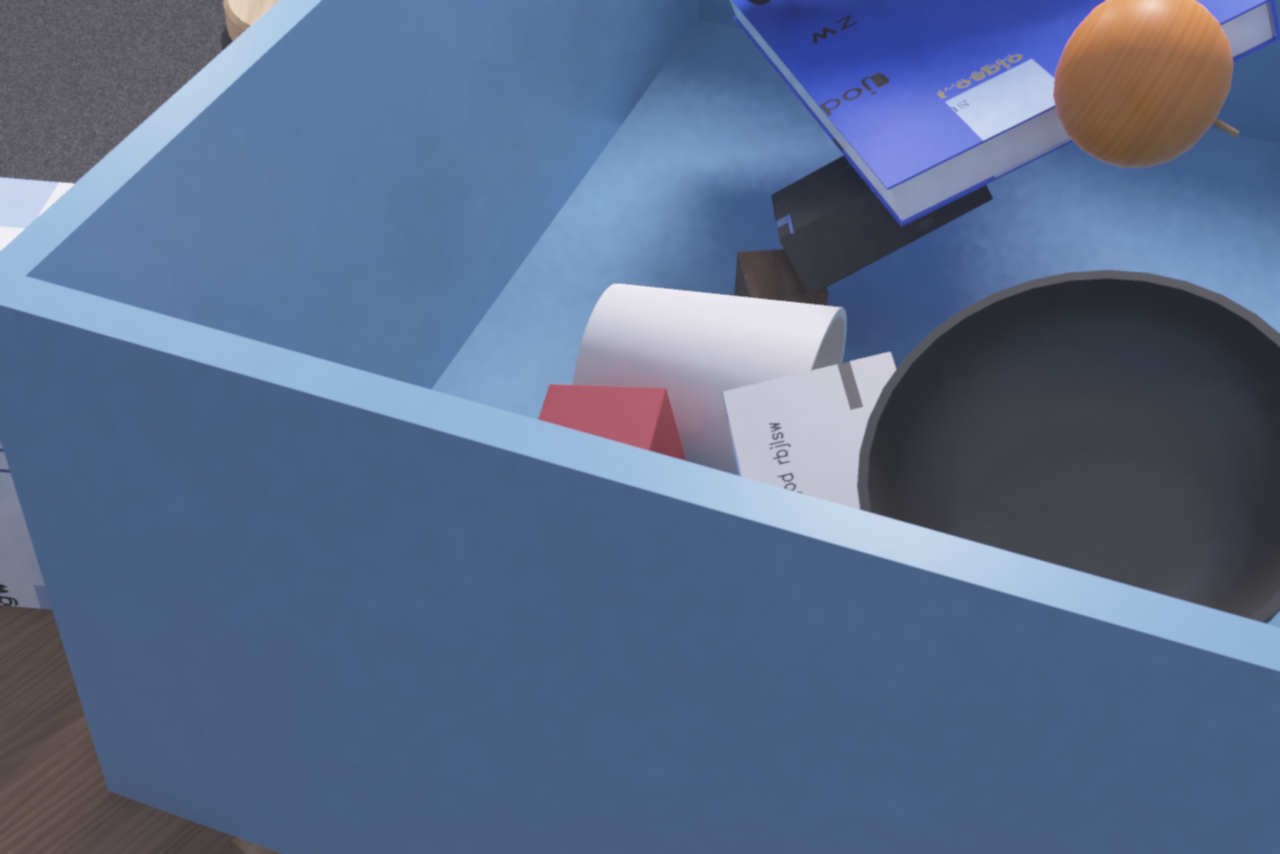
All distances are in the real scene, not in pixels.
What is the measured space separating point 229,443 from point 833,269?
1.098 ft

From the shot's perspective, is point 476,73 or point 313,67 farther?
point 476,73

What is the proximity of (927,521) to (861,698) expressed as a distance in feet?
0.301

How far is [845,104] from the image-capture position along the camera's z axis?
27.86 inches

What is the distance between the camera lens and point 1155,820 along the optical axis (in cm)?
40.6

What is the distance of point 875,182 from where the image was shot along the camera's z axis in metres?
0.678

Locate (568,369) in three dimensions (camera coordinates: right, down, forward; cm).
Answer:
(-3.2, -2.6, 76.0)

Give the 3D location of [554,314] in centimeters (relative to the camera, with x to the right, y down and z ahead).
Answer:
(-4.0, -5.2, 78.8)

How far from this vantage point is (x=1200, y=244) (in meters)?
0.844

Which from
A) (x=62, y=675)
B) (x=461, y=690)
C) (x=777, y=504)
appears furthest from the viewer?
(x=62, y=675)

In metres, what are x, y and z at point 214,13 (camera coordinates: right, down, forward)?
(-0.718, -0.698, 2.864)

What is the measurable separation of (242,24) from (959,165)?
302 mm

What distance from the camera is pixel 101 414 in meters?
0.454

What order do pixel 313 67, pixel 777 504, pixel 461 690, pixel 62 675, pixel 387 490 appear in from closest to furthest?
pixel 777 504 < pixel 387 490 < pixel 461 690 < pixel 313 67 < pixel 62 675

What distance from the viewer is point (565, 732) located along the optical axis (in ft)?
1.542

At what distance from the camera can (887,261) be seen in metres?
0.826

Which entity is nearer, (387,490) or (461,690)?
(387,490)

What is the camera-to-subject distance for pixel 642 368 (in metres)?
0.661

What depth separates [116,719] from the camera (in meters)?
0.557

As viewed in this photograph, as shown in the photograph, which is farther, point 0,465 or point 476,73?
point 476,73

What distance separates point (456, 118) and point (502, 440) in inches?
12.51

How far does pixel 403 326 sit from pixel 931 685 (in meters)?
0.354

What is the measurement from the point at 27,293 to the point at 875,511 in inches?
9.29
